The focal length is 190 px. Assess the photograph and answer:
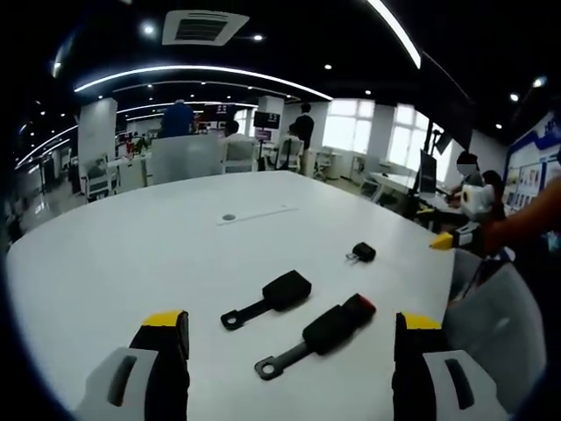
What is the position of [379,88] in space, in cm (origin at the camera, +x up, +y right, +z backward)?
(314.7, 207.3, -302.0)

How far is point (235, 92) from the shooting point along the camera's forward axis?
475.1 centimetres

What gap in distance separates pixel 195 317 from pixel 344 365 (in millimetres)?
230

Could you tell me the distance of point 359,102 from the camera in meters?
3.793

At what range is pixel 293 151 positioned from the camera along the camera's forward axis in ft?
9.180

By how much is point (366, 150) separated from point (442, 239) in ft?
14.729

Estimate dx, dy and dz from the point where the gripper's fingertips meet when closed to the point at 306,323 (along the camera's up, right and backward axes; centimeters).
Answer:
(-9.3, 2.2, -14.4)

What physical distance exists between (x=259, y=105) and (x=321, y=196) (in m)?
5.604

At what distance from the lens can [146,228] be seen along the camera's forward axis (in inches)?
16.72

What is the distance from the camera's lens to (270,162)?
3.047 meters

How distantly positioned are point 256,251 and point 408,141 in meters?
4.310

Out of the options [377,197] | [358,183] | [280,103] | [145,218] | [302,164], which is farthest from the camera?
[280,103]

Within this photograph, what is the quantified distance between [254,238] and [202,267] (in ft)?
0.521

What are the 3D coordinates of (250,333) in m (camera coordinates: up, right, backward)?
(-0.156, -0.057, -0.231)

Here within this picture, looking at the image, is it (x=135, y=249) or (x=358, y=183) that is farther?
(x=358, y=183)

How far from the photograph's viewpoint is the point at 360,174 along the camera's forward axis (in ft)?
13.654

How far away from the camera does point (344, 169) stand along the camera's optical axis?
4485 millimetres

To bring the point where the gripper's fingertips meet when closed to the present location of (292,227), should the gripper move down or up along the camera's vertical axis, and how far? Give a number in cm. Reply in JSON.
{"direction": "up", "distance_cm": 5.2}

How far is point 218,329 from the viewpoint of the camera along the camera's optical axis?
227 millimetres

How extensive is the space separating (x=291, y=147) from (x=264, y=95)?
3.704 m

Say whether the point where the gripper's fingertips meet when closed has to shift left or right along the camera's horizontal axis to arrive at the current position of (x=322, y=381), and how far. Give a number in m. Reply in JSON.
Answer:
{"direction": "right", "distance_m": 0.038}

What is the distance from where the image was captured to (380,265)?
41.2cm

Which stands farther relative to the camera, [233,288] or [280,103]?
[280,103]

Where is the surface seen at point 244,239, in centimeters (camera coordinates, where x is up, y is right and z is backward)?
(-3.6, -11.1, -45.0)

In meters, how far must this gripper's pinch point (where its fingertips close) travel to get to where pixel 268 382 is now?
0.147

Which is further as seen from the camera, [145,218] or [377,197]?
[377,197]

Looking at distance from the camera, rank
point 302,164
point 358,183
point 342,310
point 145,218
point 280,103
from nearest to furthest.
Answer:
point 342,310
point 145,218
point 302,164
point 358,183
point 280,103
